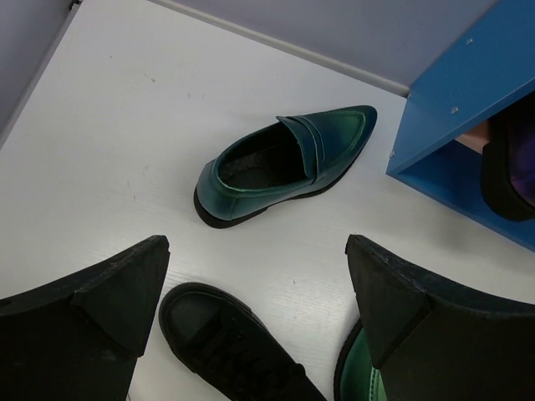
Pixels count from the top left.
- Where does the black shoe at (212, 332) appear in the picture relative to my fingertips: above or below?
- Below.
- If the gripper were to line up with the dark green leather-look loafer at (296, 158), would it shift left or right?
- Right!
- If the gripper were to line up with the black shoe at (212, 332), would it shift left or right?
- Left!
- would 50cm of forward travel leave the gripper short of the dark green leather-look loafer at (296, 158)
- No.
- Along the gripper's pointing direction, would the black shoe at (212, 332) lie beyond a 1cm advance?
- Yes.
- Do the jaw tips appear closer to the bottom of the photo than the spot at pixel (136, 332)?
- No.
